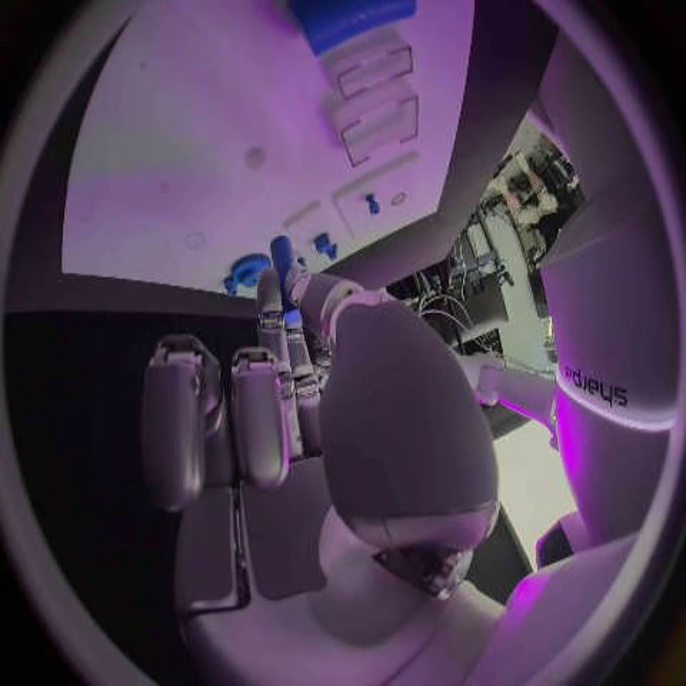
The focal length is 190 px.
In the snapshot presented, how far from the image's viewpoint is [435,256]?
590 millimetres

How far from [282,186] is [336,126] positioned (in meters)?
0.07

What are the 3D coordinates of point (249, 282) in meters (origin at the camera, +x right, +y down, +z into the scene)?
(-0.137, -0.071, 0.267)

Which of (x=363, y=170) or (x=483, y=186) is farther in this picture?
(x=483, y=186)

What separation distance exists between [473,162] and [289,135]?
0.877ft

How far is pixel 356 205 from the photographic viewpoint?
0.23 m

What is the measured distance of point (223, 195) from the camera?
13.8 cm

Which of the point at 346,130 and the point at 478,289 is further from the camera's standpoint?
the point at 478,289

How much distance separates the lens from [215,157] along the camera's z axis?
10.4 centimetres

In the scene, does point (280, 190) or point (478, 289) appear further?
point (478, 289)

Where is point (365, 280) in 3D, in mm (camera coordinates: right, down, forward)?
(77, -147, 573)

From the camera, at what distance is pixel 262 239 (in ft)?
0.73

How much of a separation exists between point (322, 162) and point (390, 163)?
0.08 meters

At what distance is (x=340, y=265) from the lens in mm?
406

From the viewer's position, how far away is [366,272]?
0.51 metres

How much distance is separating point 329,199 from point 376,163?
0.06 meters

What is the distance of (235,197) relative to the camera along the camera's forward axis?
14.8cm

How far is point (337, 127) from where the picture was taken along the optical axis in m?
0.12

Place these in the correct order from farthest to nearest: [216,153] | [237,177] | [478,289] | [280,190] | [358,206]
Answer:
1. [478,289]
2. [358,206]
3. [280,190]
4. [237,177]
5. [216,153]

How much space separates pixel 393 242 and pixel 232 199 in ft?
1.08

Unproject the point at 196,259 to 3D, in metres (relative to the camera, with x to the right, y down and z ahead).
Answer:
(-0.178, -0.081, 0.191)

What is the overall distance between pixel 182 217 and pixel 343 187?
0.569ft

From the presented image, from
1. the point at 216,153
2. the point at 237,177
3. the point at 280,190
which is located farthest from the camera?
the point at 280,190
